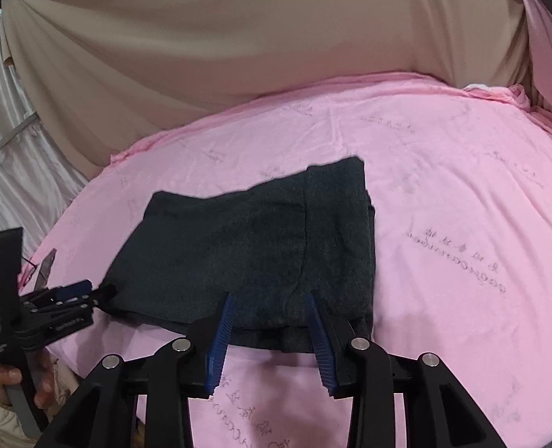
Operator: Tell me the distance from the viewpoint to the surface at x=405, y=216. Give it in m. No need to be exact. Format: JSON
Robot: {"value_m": 0.24}
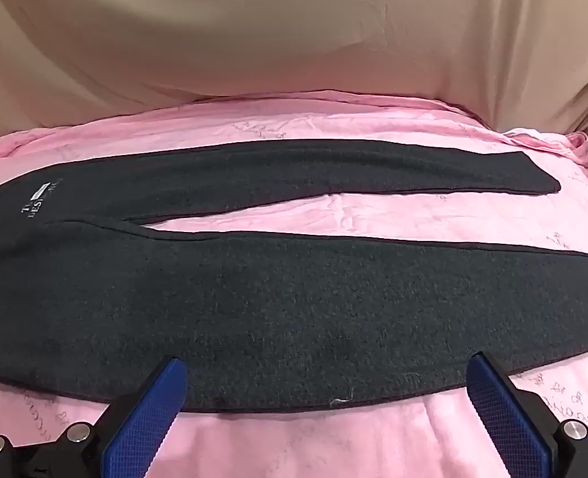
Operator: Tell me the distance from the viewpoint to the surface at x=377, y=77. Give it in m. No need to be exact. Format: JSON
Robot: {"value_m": 0.53}
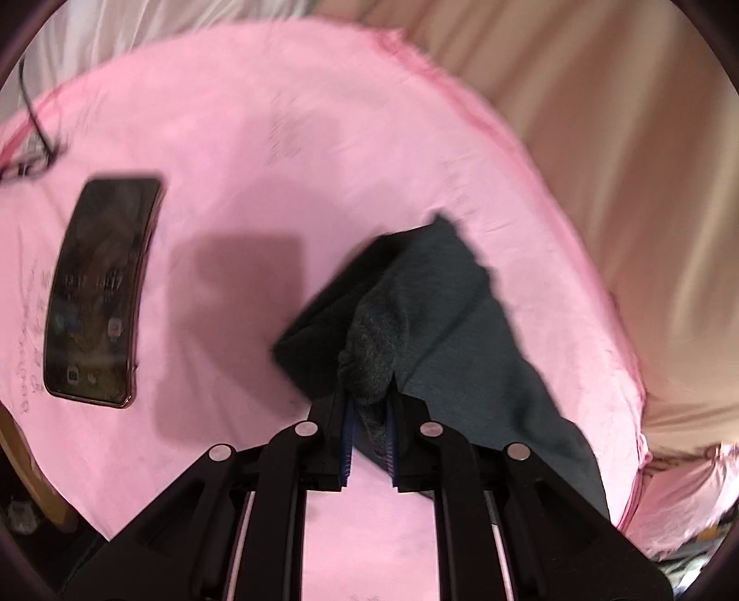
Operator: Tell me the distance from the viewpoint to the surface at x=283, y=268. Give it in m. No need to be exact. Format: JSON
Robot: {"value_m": 0.19}
